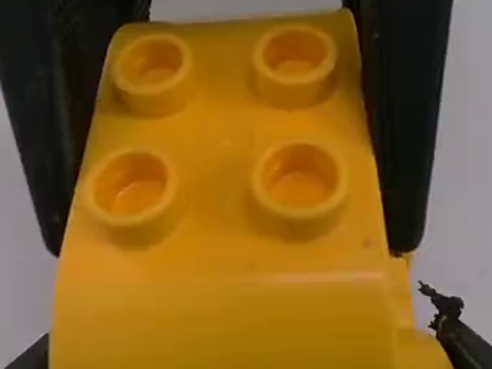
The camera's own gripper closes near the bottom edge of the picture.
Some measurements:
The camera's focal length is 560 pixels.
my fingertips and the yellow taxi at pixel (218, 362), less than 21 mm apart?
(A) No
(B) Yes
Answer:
A
